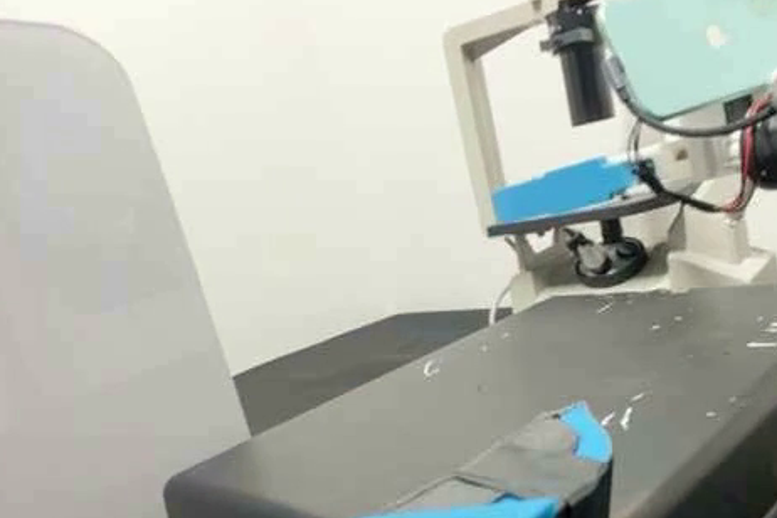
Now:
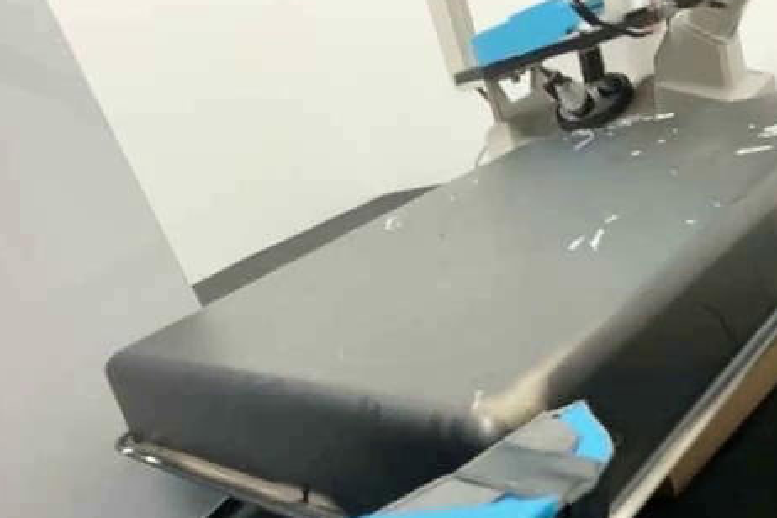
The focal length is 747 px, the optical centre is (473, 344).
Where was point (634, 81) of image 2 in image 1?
[649, 246]
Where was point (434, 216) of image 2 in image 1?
[470, 366]
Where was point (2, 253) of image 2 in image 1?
[91, 379]
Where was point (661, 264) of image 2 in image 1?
[685, 453]
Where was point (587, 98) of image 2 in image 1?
[606, 258]
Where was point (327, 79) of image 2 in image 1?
[359, 205]
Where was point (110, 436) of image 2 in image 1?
out of view
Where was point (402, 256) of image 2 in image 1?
[444, 407]
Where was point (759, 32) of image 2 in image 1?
[762, 212]
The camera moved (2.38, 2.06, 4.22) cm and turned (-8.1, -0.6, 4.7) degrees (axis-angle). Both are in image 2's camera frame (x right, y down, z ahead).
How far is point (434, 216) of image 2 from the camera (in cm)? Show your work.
Match in image 1: (470, 366)
Lens distortion: small
Without the rotation = (470, 366) rotated by (8.1, 0.6, -4.7) degrees = (475, 260)
Shift in y = 260 - 216 = 44 px
Pixels from centre = 260 - 344 = -84 px
Depth = (focal length * move down - pixels from centre * move ahead) / shift = (747 * 2.06 - (-84) * 4.22) / 44 = (1538.82 - (-354.48)) / 44 = 1893.3 / 44 = 43.0 cm
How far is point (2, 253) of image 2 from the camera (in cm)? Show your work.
Match in image 1: (91, 379)
Lens distortion: too large to triangulate
Estimated depth ≈ 35.4 cm
